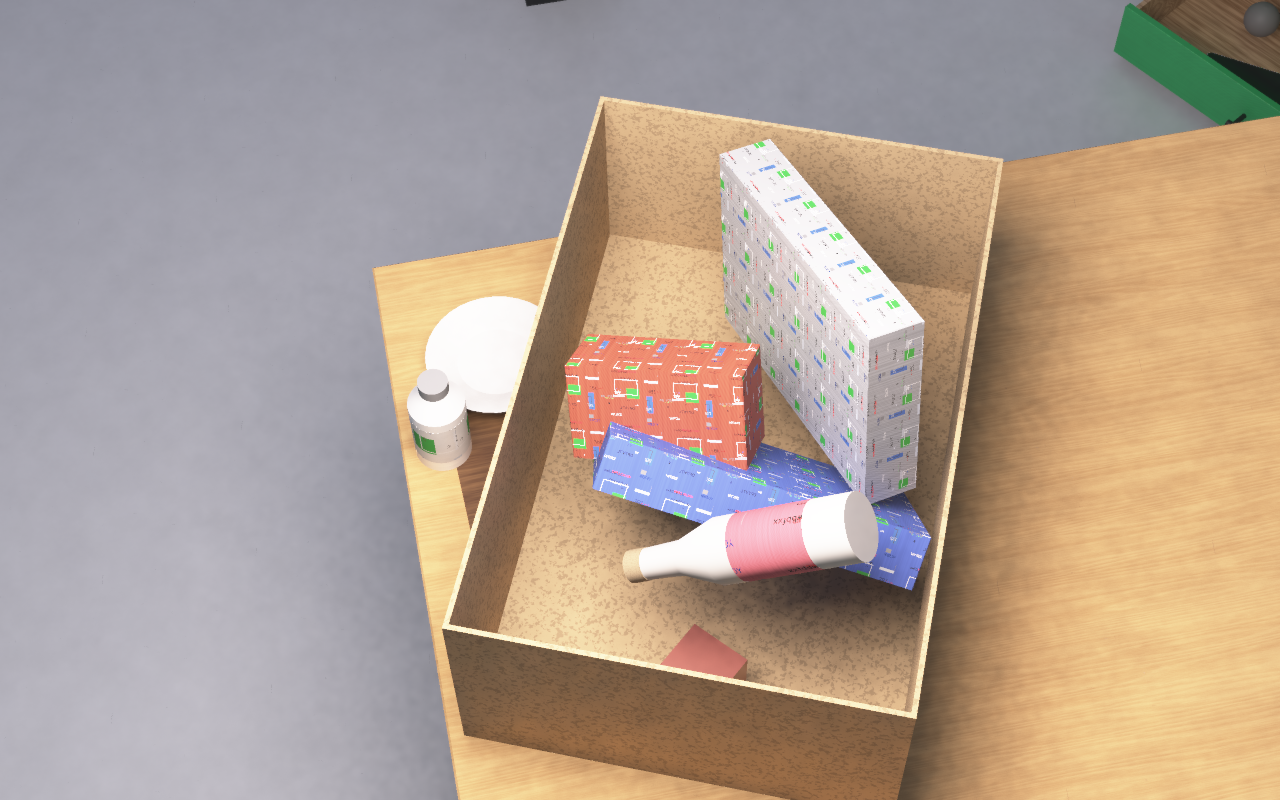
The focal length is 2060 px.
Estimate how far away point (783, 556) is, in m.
1.721
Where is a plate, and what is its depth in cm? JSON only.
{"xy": [482, 349], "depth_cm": 214.1}
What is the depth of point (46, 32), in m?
3.414
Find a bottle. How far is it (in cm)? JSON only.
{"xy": [439, 421], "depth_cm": 199.5}
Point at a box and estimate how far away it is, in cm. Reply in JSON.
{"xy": [822, 320], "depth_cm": 180.1}
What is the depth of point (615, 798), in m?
1.875
